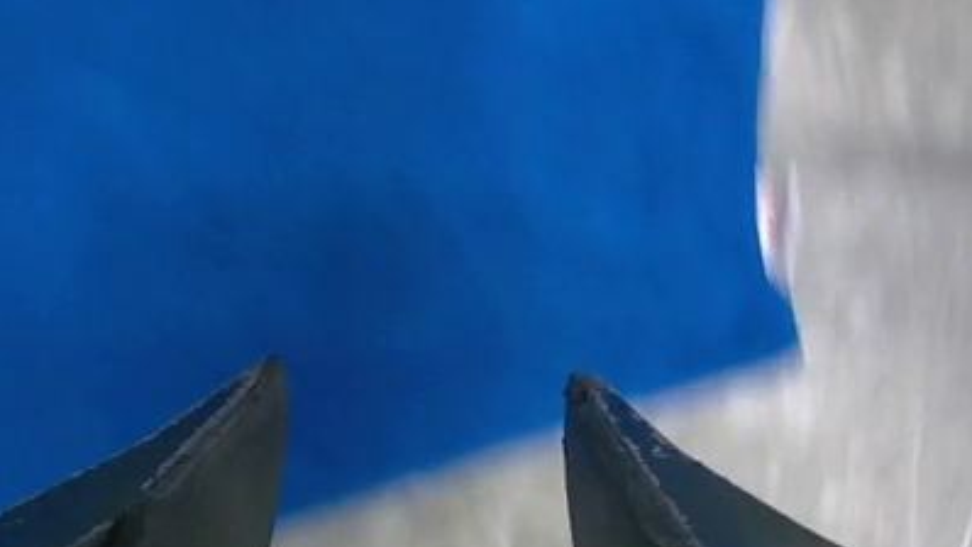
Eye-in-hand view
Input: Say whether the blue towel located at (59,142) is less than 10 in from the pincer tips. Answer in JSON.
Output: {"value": true}
